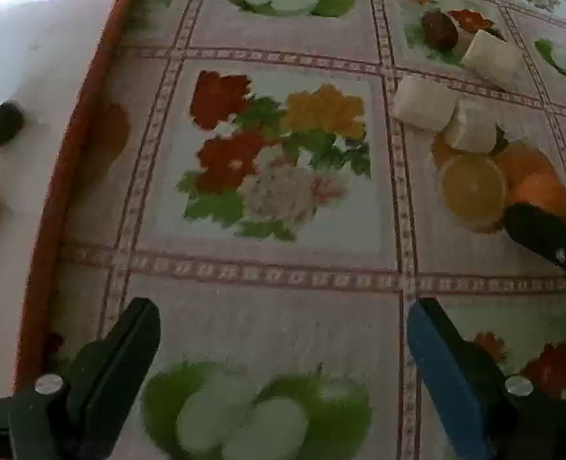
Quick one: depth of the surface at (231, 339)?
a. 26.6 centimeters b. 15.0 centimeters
b.
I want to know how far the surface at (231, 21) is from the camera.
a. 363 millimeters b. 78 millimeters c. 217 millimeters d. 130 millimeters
c.
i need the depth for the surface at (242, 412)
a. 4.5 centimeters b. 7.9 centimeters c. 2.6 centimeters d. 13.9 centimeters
d.
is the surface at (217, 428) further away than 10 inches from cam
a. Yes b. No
b.
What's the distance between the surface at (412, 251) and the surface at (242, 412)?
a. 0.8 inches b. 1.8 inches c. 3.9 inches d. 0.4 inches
c.
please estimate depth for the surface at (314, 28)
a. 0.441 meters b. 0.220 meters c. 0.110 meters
b.
